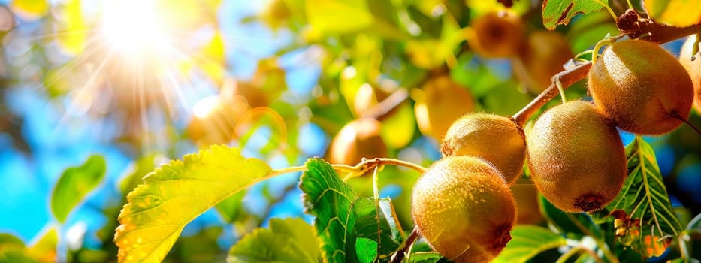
the fruit stem at pixel (552, 91) physical width: 0.7 cm
object width the kiwi fruit at pixel (576, 157): 4.9 cm
the kiwi fruit at pixel (576, 157)–the green leaf at pixel (645, 203) distance: 10.9 cm
the green leaf at pixel (645, 203) width: 4.4 cm
